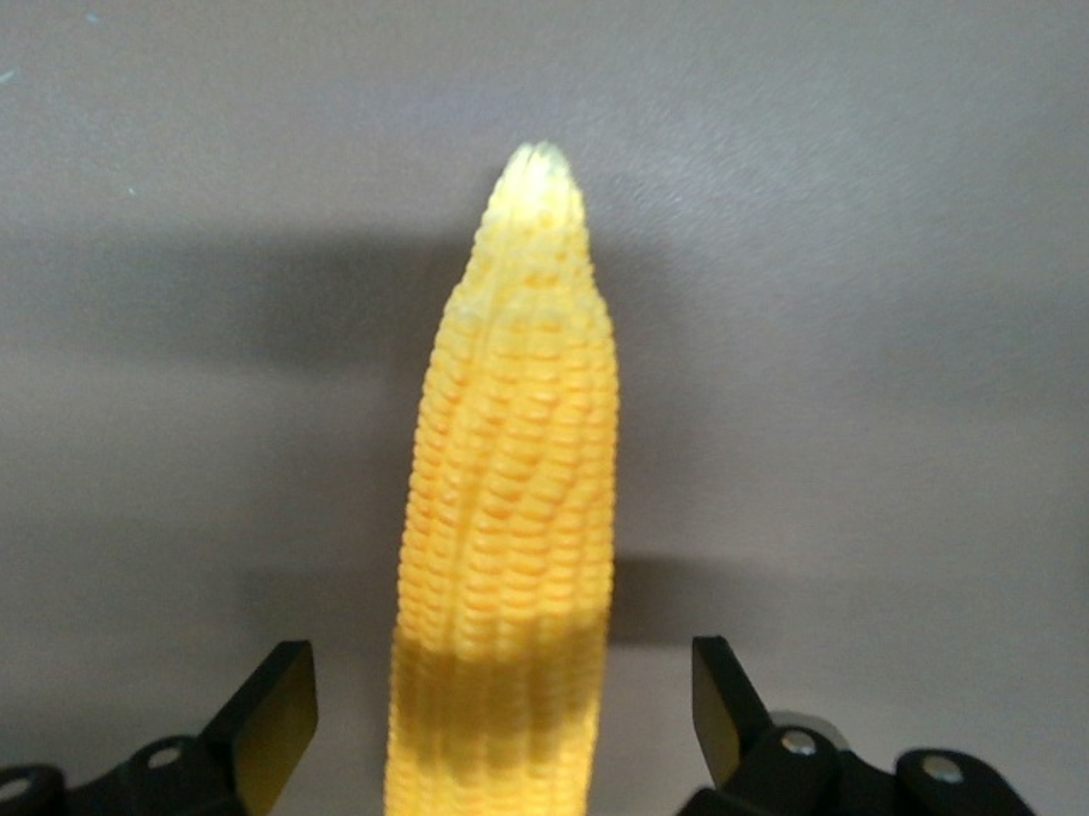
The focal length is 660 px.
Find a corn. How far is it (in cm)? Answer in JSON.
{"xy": [504, 582], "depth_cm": 12.7}
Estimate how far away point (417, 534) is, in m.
0.13
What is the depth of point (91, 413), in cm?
15.9
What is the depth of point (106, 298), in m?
0.15
